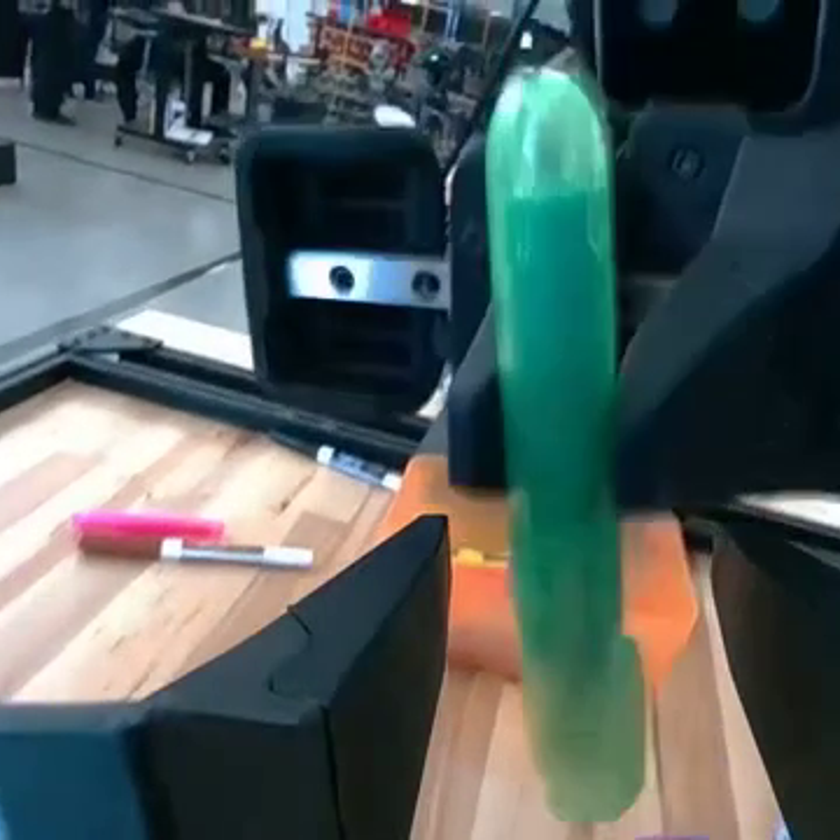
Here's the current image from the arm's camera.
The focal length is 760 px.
<question>To keep away from the pink marker at 99,523, should the gripper head left or head right?</question>
<answer>right</answer>
<question>With the gripper camera fixed, should the green marker at 551,225 be shifted right or left to centre it horizontally?</question>
<answer>left</answer>
<question>Does moving the green marker at 551,225 to where the pink marker at 99,523 is mean moving it farther from the camera or closer to the camera?</question>
<answer>farther</answer>
<question>Which is it in the photo: is the pink marker at 99,523 up or down from the green marker at 551,225?</question>
<answer>down</answer>
